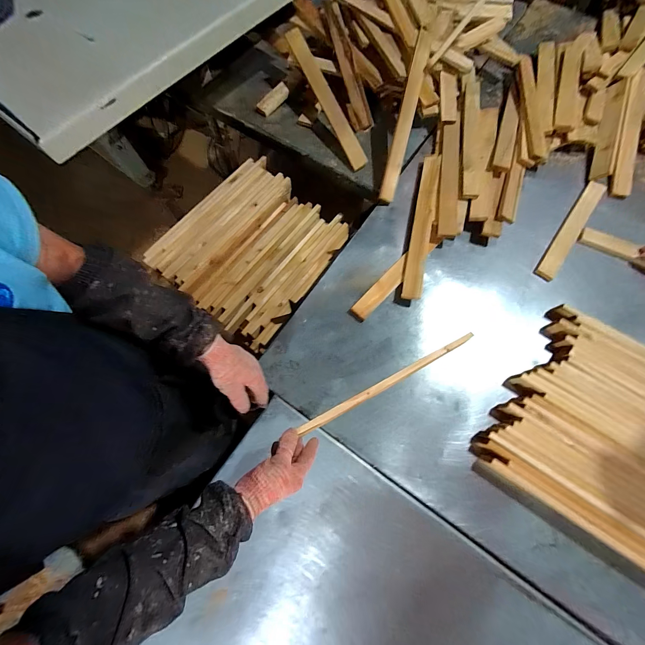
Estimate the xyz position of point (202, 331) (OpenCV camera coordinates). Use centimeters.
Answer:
(-19.0, 1.4, 43.5)

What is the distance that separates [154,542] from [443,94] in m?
1.425

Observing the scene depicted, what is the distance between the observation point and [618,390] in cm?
62.3

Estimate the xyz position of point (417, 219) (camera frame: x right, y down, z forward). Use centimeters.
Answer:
(27.4, -29.8, 78.9)

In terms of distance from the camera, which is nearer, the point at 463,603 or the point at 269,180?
the point at 463,603

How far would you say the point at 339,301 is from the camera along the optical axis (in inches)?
28.81

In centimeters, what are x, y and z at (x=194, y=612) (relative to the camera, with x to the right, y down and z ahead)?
(-25.0, 56.9, 53.6)

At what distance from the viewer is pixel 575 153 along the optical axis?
0.902 metres

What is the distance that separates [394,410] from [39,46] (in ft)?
4.473

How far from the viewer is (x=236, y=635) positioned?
526 mm

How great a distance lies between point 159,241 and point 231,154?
4.043 feet

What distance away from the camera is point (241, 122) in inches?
37.31

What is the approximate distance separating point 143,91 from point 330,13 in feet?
2.102

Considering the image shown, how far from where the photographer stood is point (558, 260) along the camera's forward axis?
761 mm

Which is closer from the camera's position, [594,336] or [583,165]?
[594,336]

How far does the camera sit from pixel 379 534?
57.9cm

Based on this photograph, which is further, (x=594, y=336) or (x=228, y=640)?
(x=594, y=336)

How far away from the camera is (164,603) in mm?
319

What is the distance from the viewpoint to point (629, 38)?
98.2 centimetres

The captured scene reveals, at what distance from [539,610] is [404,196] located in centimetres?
102.0

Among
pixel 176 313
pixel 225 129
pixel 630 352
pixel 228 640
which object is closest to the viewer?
pixel 176 313

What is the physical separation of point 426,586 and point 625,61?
1.690 metres

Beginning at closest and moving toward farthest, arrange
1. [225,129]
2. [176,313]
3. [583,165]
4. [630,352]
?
[176,313]
[630,352]
[583,165]
[225,129]
